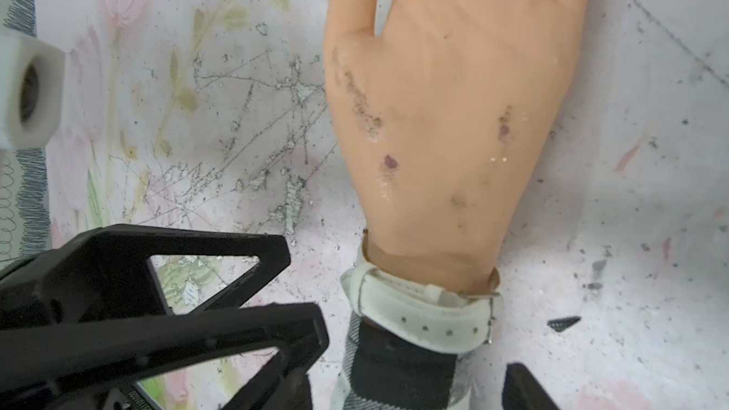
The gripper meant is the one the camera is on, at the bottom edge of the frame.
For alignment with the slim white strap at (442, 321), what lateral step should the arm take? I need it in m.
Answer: 0.011 m to the right
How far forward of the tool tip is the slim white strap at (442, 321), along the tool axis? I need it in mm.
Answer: around 21 mm
